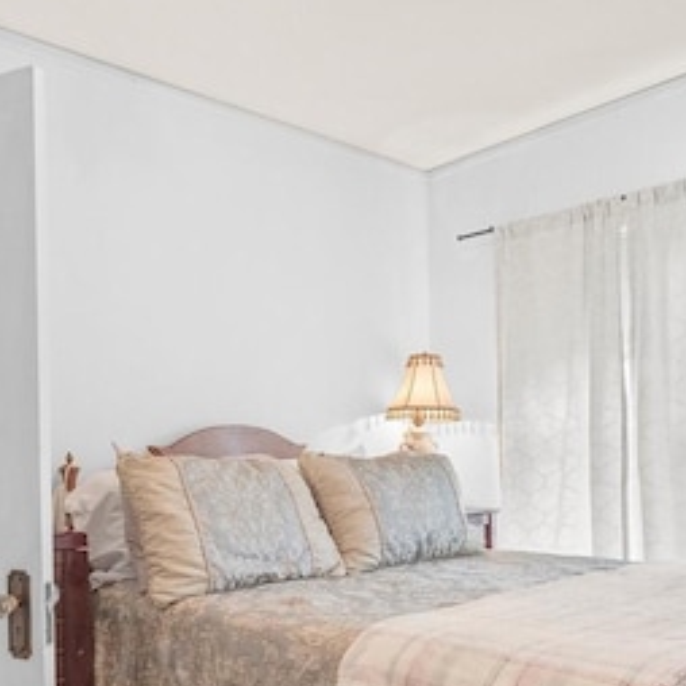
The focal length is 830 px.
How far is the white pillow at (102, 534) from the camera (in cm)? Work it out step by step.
Endpoints: (88, 471), (105, 584)
Real span ≈ 35.1 cm
Span in the image = √((105 − 88)² + (584 − 471)²) = 114 px
Depth = focal length × real span ÷ span in the image = 830 × 35.1 ÷ 114 = 255.6 cm
